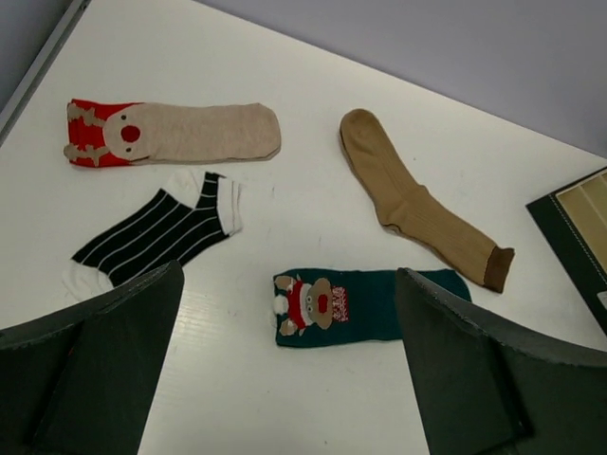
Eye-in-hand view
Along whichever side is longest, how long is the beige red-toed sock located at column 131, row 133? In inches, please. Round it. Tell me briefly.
Estimated 10 inches.

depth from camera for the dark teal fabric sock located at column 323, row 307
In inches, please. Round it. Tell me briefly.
Maybe 17 inches.

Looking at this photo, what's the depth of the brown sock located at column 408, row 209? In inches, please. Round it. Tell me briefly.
20 inches.

